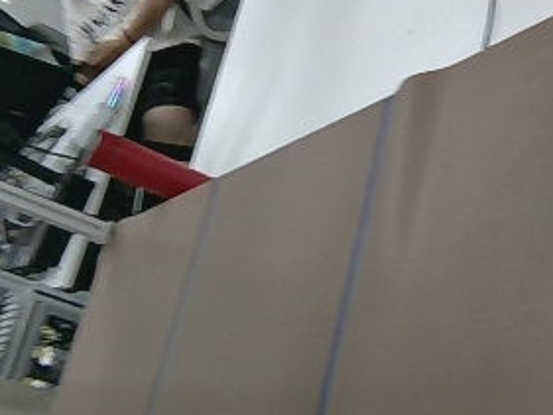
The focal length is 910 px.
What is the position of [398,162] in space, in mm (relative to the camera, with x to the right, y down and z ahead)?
(121, -45, 894)

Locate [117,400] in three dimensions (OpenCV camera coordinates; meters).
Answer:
(-0.221, 0.269, 1.296)

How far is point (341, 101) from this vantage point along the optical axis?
1.296 meters

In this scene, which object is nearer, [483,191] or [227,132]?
[483,191]

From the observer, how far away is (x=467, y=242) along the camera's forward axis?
0.751 metres

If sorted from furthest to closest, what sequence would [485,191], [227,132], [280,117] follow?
[227,132], [280,117], [485,191]

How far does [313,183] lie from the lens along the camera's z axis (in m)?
1.034

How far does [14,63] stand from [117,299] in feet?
3.334

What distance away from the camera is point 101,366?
1.407m

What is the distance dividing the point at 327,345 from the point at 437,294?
15.9 cm

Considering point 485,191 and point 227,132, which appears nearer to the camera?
point 485,191

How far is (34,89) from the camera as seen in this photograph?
231.8 cm

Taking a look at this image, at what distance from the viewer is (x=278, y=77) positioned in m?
1.534

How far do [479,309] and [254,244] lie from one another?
44.2cm

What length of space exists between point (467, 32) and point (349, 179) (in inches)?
10.32

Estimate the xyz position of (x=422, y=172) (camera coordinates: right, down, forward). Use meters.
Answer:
(0.137, -0.033, 0.850)

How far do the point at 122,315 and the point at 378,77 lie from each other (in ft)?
1.763

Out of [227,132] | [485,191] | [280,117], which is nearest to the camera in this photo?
[485,191]

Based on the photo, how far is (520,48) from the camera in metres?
0.790

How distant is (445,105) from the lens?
860 mm

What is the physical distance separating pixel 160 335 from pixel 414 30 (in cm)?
53.5

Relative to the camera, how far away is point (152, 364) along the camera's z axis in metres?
1.234

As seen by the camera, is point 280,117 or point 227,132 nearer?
point 280,117
